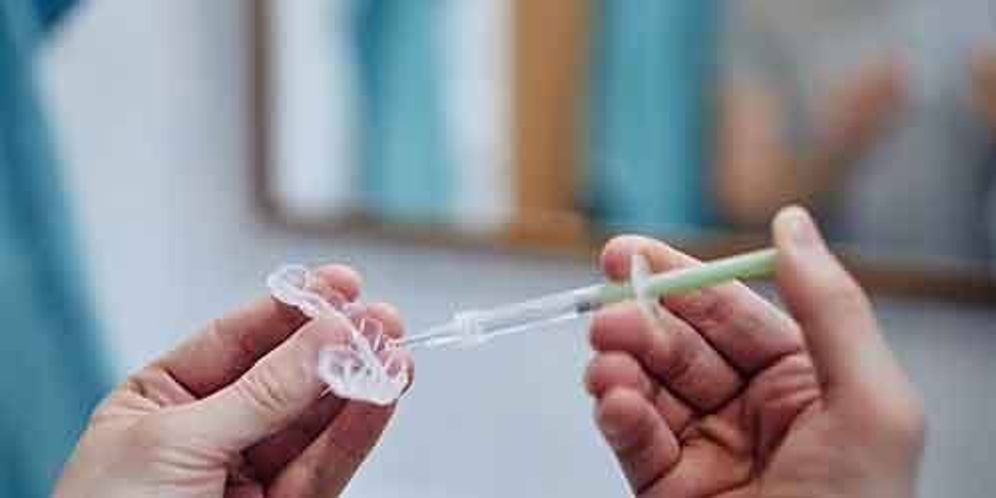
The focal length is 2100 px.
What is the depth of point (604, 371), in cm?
69.0
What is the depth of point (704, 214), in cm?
97.5
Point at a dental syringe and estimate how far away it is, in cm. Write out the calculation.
Location: (586, 301)
Edges: (399, 345), (773, 257)
Size in the image = sqrt((773 - 399)^2 + (345 - 257)^2) = 384 px
Physical size ≈ 13.0 cm
Depth = focal length * physical size / size in the image = 2100 * 13.0 / 384 = 71.1 cm
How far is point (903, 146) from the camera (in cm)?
92.1
